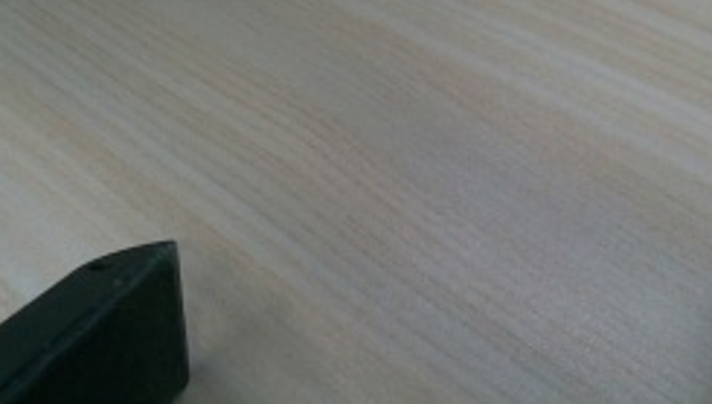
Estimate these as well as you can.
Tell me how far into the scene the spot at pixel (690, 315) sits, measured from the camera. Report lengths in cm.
That's 9.7 centimeters.
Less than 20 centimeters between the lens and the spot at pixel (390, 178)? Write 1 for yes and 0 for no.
1
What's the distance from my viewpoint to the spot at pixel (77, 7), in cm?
Roughly 14.3 centimeters from the viewpoint.
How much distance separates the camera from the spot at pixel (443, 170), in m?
0.115 meters from the camera.
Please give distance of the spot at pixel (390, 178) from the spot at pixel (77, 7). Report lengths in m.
About 0.081 meters, straight-line.
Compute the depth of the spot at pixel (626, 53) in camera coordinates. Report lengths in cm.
It's roughly 12.4 centimeters from the lens.
